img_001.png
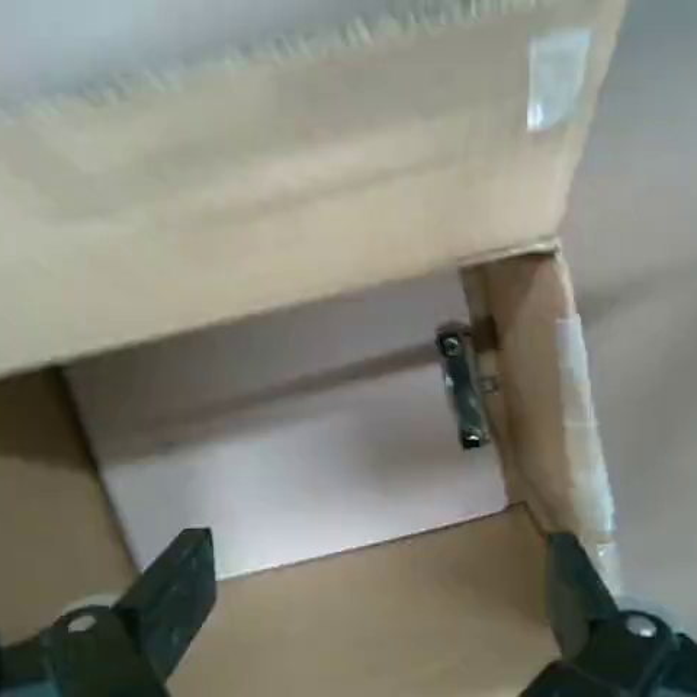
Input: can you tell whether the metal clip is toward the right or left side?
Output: Right
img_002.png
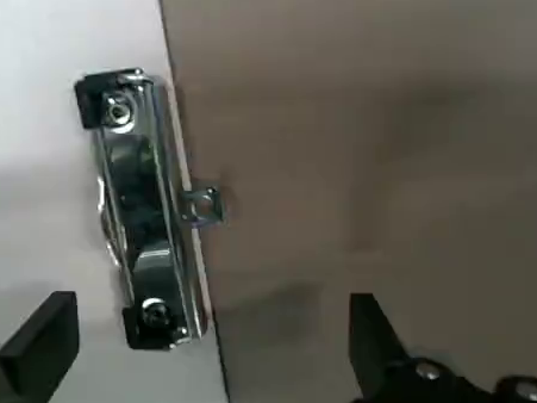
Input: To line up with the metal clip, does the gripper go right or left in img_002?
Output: Left
